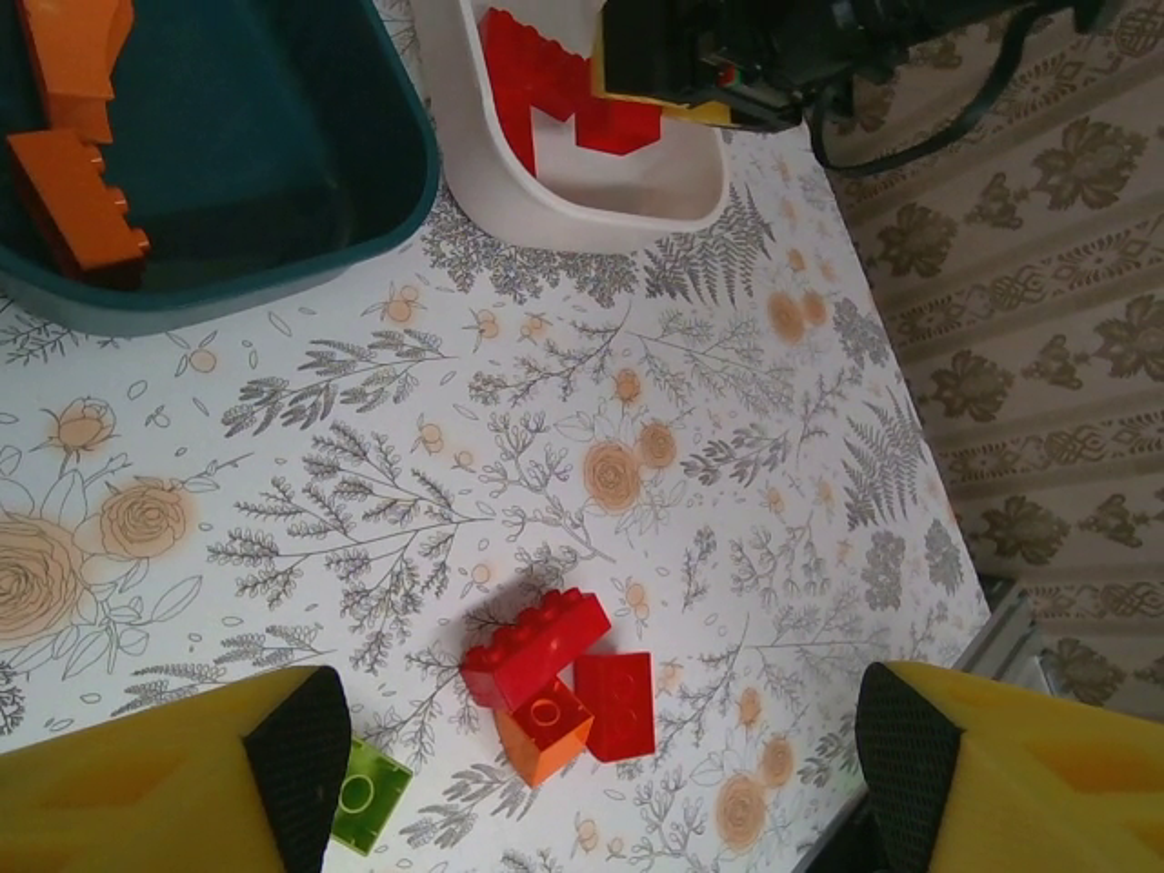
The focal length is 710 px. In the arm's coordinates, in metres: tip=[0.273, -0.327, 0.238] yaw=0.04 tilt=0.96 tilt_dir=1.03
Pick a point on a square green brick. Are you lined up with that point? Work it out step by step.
Square green brick: at (377, 781)
Spot straight below the gripper: (235, 678)
Error right in the image ≈ 0.051 m
Error up in the image ≈ -0.038 m
Image right, in the arm's axes = (cos(yaw), sin(yaw)) = (cos(0.04), sin(0.04)) = (0.999, 0.040)
Image up, in the arm's axes = (-sin(yaw), cos(yaw)) = (-0.040, 0.999)
Move = error right × image right + error up × image up = 0.051 × (0.999, 0.040) + (-0.038) × (-0.040, 0.999) = (0.052, -0.036) m
New position = tip + move = (0.273, -0.327) + (0.052, -0.036) = (0.325, -0.363) m
Length of the move = √(0.052² + (-0.036)²) = 0.063 m
Lined up (within 0.02 m)? 0.063 ≥ 0.02, so no
